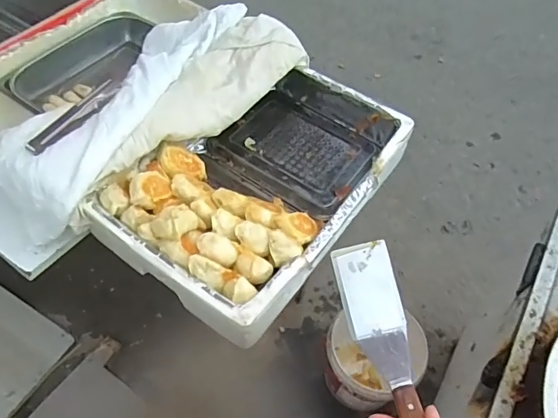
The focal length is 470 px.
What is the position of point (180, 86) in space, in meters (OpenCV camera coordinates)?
(-0.204, -0.254, 0.974)

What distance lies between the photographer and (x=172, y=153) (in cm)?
94.9

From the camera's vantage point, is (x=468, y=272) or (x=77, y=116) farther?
(x=468, y=272)

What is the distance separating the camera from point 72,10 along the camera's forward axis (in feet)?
3.795

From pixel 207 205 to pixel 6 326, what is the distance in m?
1.051

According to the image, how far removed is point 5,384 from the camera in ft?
4.601

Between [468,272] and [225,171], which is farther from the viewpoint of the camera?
[468,272]

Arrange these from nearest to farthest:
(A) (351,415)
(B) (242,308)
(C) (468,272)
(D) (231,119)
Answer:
(B) (242,308) → (D) (231,119) → (A) (351,415) → (C) (468,272)

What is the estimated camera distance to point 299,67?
3.616 feet

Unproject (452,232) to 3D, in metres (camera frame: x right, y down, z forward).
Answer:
(0.679, 0.091, 1.835)

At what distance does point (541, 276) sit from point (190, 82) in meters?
0.819

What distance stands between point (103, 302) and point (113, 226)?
0.856 metres

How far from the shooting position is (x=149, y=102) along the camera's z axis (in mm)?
916

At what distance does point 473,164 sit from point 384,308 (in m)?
1.667

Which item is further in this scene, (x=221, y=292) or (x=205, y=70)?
(x=205, y=70)

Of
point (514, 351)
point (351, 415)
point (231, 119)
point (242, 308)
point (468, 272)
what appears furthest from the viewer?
point (468, 272)

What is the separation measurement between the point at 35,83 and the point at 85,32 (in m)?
0.195

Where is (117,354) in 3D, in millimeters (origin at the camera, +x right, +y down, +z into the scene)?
(-514, 462, 1493)

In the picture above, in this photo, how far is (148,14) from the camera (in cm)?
124.0

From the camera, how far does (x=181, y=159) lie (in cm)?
95.4

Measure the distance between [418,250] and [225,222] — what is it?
105.6cm

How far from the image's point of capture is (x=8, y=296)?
5.100ft

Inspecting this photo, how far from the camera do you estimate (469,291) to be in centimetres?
162.2
